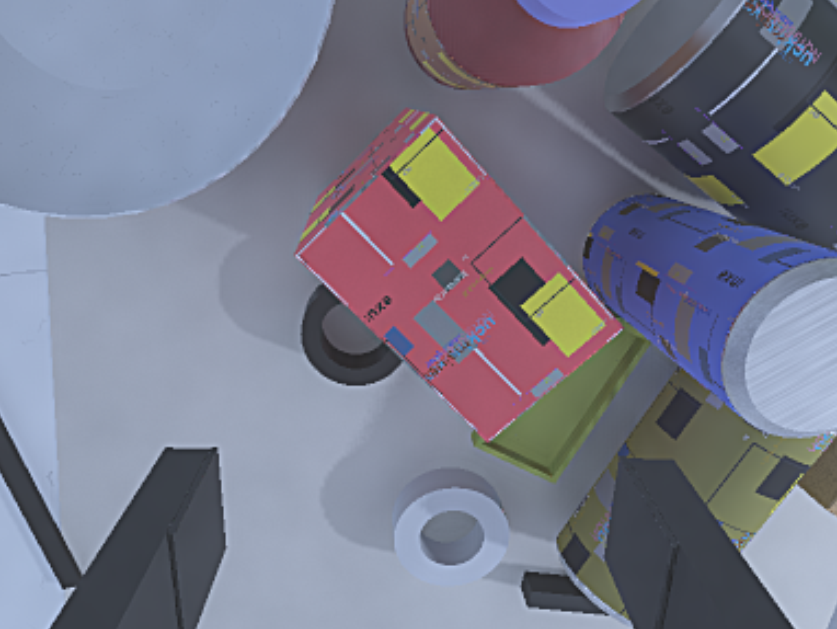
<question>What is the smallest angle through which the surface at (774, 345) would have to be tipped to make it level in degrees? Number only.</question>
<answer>0</answer>
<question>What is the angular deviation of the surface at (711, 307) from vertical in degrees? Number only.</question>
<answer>0</answer>
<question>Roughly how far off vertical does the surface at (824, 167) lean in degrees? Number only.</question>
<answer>67</answer>
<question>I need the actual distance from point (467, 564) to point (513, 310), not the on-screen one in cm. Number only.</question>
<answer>19.2</answer>
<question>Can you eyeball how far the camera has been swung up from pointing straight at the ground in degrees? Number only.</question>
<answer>18</answer>
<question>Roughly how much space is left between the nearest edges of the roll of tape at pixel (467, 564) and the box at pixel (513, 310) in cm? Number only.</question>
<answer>7.7</answer>
